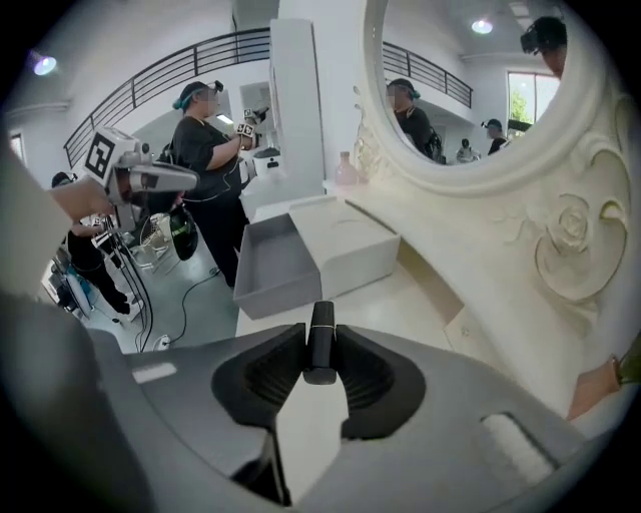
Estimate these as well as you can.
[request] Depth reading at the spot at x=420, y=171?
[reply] 10.1 inches
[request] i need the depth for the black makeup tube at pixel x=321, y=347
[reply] 3.9 inches
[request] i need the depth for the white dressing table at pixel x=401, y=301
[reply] 8.8 inches
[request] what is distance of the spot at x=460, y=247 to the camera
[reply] 6.9 inches
